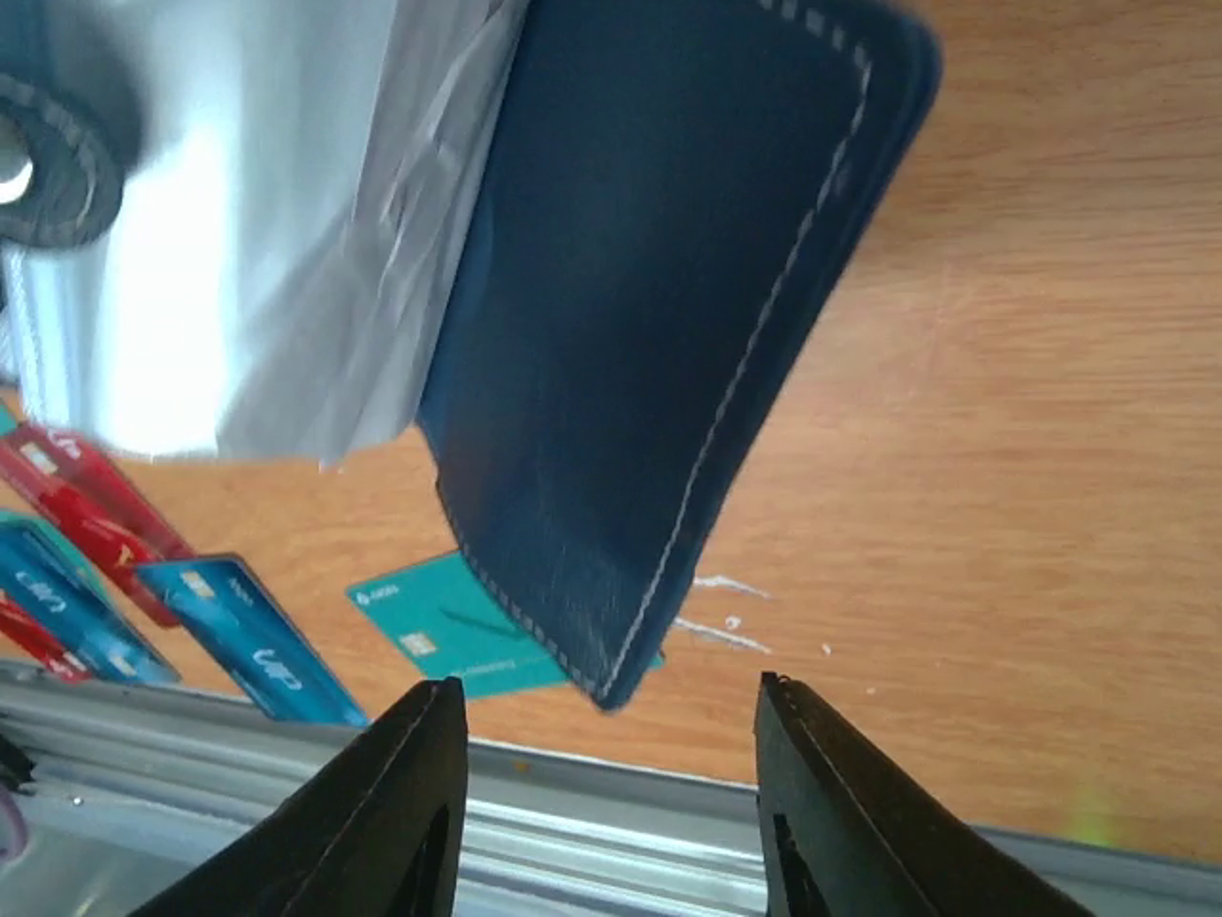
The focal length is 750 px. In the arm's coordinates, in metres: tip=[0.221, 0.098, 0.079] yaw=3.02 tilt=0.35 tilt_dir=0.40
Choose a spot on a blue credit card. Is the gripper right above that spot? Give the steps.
Blue credit card: at (218, 600)
Where the gripper would land: (720, 423)
Offset right in the image: about -0.160 m
Offset up in the image: about -0.102 m
Image right, in the arm's axes = (cos(yaw), sin(yaw)) = (cos(3.02), sin(3.02)) = (-0.993, 0.121)
Image up, in the arm's axes = (-sin(yaw), cos(yaw)) = (-0.121, -0.993)
Move = offset right * image right + offset up * image up = -0.160 * (-0.993, 0.121) + (-0.102) * (-0.121, -0.993) = (0.171, 0.082) m
Goal = tip + move = (0.221, 0.098) + (0.171, 0.082) = (0.392, 0.180) m
Distance to move = sqrt(0.171^2 + 0.082^2) = 0.190 m
Lined up (within 0.02 m)? 0.190 >= 0.02, so no
